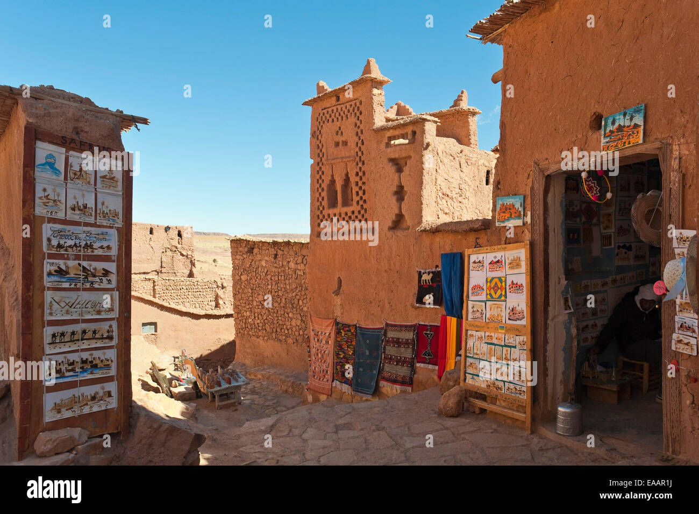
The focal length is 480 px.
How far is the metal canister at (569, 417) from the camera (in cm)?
539.1
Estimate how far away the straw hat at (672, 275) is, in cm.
414.5
